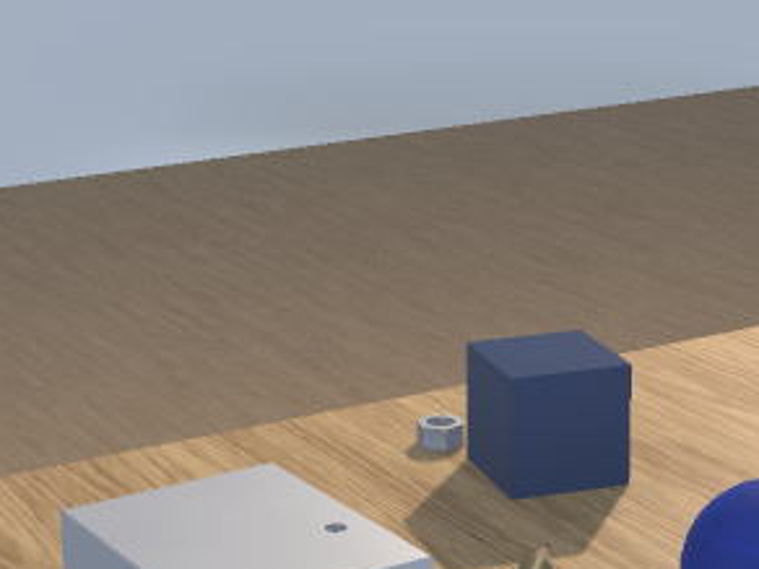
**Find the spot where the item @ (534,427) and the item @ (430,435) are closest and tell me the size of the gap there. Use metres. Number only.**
0.008

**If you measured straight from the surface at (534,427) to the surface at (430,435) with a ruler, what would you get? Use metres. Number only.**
0.050

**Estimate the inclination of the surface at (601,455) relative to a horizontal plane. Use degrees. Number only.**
90

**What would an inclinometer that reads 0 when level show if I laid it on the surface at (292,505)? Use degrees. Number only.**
0

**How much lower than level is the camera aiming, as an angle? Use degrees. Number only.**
16

